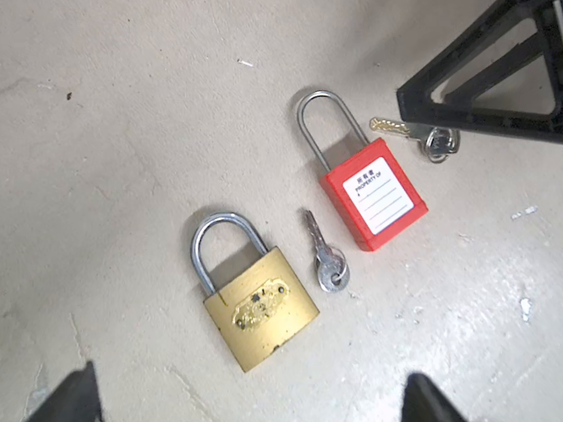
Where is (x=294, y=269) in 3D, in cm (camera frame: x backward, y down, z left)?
(-25.0, 2.7, -0.5)

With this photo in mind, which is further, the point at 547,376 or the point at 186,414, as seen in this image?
the point at 547,376

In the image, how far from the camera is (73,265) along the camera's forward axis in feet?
0.81

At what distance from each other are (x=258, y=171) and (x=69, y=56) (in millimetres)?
129

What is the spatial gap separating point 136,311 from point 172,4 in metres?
0.17

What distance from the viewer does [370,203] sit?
0.25 meters

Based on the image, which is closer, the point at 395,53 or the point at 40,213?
the point at 40,213

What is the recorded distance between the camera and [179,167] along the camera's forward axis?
0.26 meters

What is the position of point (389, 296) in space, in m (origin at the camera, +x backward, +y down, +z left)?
(-0.267, 0.042, -0.058)

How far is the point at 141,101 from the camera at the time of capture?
0.26 m

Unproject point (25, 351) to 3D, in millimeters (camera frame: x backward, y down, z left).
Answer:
(-243, 67, 135)

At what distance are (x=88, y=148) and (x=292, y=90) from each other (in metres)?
0.12

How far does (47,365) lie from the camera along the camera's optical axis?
0.799 feet

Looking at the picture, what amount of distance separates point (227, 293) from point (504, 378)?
0.16 m

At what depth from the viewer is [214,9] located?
26.6cm

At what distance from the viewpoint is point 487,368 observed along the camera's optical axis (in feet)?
0.89

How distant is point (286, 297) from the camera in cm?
24.5

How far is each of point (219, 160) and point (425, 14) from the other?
156 mm

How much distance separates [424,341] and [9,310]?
0.22 m

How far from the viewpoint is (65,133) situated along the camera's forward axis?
251 millimetres
